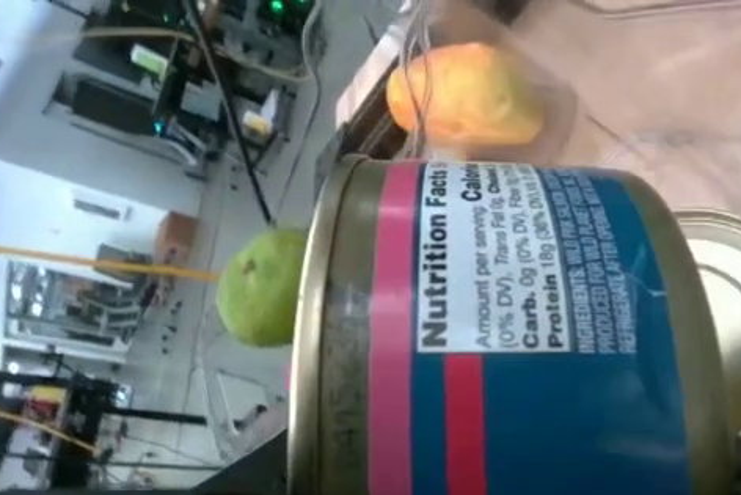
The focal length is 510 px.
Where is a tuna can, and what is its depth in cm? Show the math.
Position in the image: (511, 439)
Edges: (294, 361), (719, 361)
Size in pixels = 719 - 294 = 425 px
Actual size ≈ 4.8 cm
Distance = focal length * actual size / size in pixels = 510 * 4.8 / 425 = 5.8 cm
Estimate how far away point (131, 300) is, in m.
3.704
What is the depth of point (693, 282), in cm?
6.3
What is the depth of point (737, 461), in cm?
6.2
